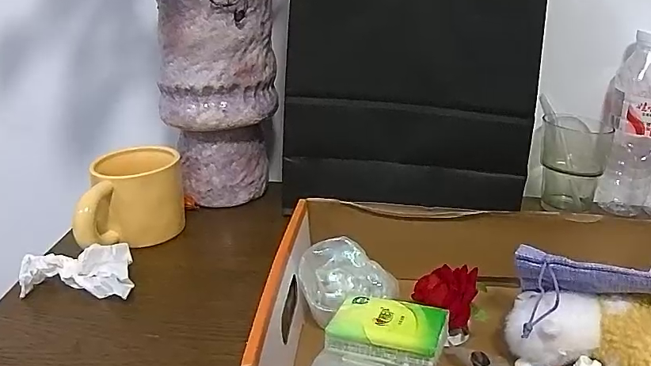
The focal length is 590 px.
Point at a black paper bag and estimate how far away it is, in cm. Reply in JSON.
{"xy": [416, 26], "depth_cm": 54.8}
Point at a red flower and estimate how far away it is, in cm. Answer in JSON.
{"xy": [447, 287], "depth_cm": 43.0}
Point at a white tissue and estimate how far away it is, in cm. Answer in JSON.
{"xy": [99, 269], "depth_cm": 47.6}
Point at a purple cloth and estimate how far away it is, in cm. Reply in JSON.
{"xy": [539, 269], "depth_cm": 41.1}
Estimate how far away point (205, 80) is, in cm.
55.6
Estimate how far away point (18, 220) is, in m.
0.777
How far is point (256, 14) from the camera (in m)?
0.554
